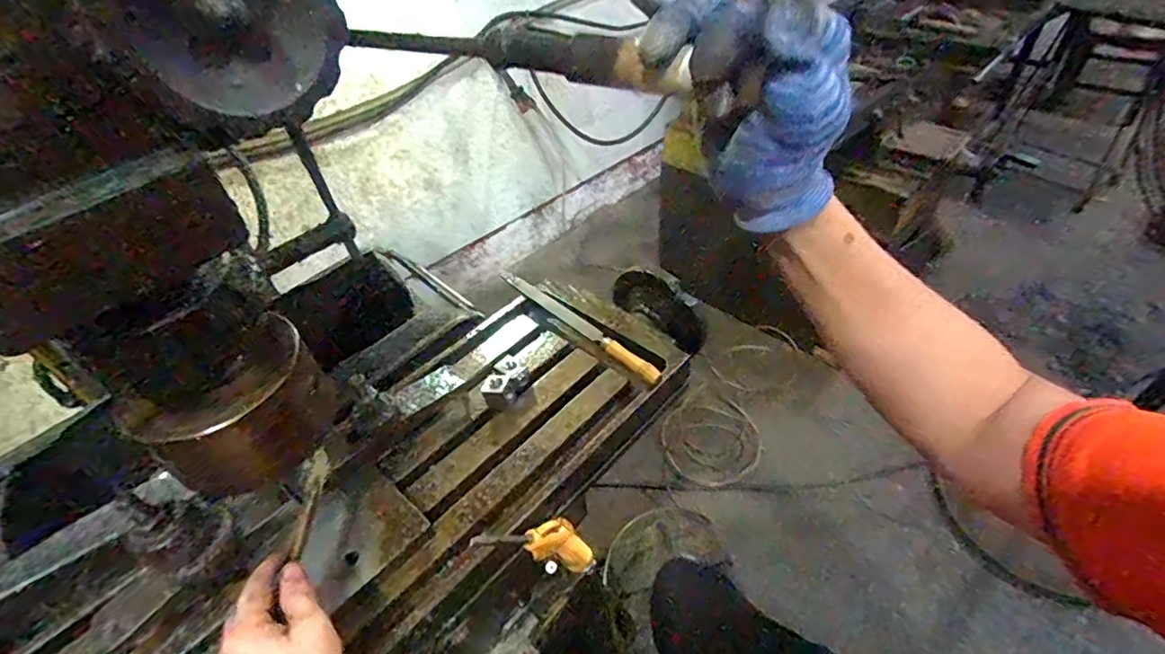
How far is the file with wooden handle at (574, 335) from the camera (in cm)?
68.0
